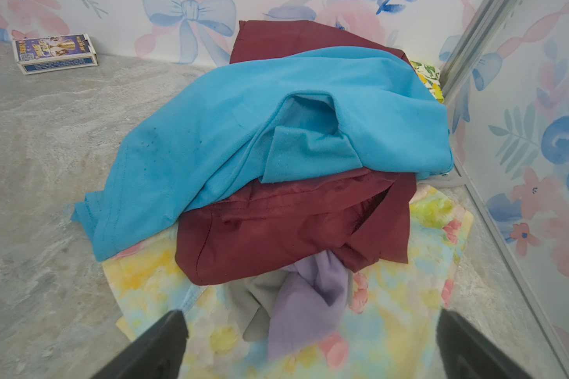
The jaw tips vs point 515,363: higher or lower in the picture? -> higher
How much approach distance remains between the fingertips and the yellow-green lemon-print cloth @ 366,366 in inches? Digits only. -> 3.2
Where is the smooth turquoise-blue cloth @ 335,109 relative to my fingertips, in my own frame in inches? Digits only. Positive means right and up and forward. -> 0.7, 1.8, 4.5
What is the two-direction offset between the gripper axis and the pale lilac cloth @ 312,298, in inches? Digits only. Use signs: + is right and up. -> 0.1, -3.7
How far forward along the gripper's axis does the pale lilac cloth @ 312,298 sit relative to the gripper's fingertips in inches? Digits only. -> 3.5
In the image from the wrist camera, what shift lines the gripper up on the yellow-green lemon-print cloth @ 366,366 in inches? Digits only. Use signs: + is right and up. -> 2.1, -6.7
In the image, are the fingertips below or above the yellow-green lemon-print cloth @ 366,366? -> above
